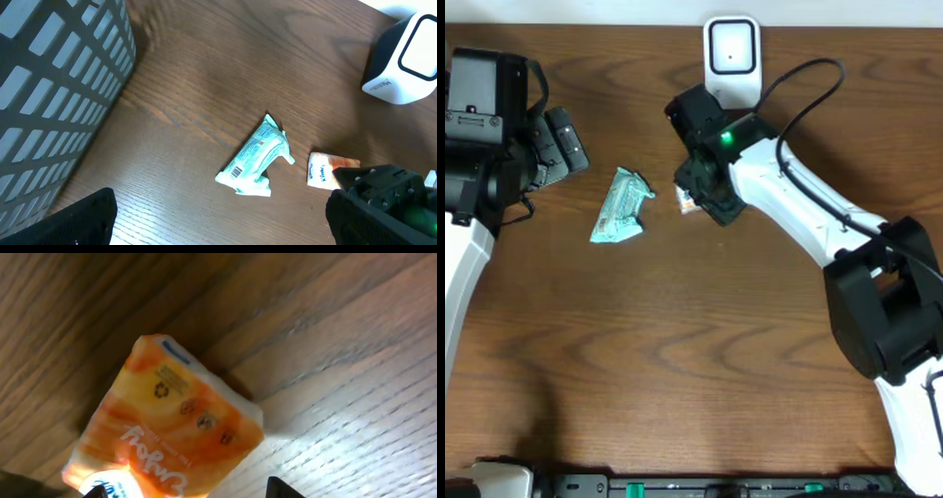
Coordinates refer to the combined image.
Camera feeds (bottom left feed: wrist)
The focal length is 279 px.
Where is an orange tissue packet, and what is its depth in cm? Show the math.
Pixel: (165, 437)
Edges: (104, 397), (213, 487)
Apparent size = √((213 - 104)² + (487 - 397)²) = 141 px
Real size ≈ 5.0 cm
Distance from the camera = focal length × real size / apparent size = 279 × 5.0 / 141 = 9.9 cm
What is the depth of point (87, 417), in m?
0.133
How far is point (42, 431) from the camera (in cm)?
14.3
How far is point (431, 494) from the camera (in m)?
0.108
